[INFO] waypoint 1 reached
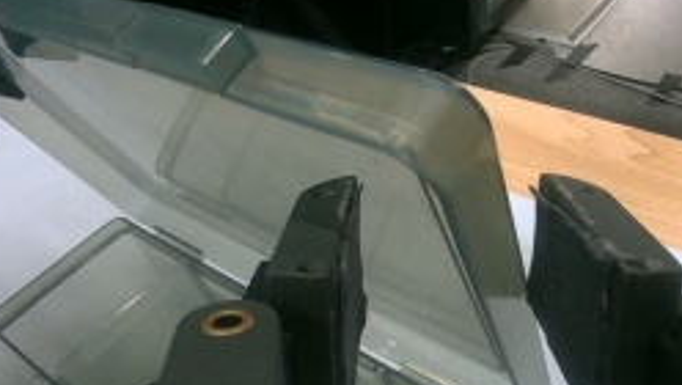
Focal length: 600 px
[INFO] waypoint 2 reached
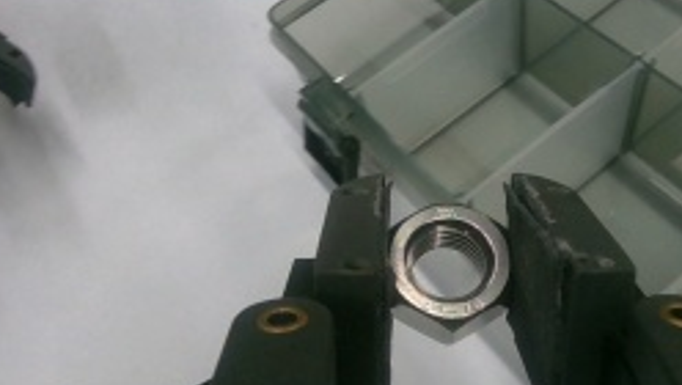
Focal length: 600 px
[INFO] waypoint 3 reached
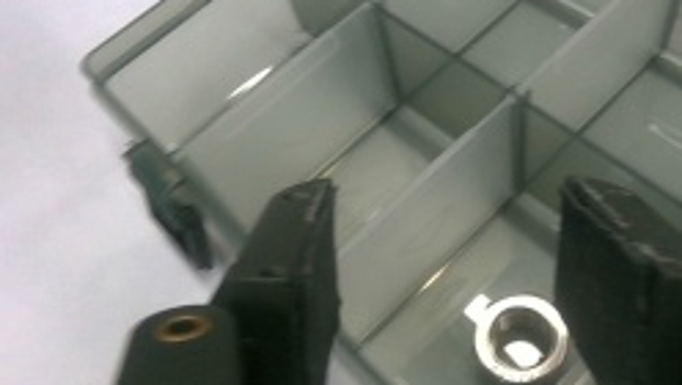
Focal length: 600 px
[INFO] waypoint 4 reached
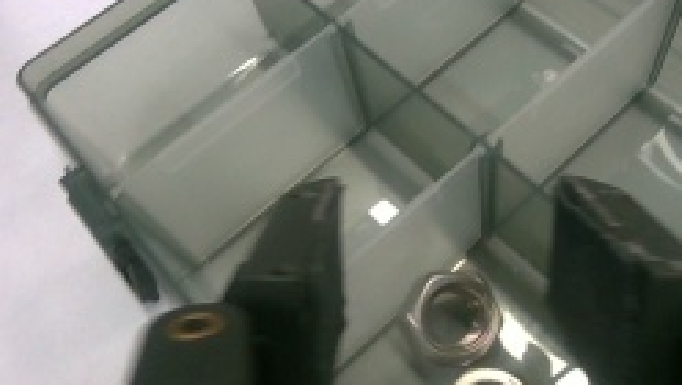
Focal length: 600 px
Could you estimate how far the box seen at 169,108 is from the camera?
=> 18.9 cm.
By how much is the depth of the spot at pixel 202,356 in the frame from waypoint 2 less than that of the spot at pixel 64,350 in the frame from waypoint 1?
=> 6.5 cm.
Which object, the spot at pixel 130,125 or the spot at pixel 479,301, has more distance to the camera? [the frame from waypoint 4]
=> The spot at pixel 130,125.
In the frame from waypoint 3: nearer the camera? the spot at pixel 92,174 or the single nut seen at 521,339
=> The single nut seen at 521,339.
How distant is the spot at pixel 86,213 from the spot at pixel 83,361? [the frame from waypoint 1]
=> 14.7 cm.
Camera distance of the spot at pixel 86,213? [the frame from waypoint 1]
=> 35.0 cm.
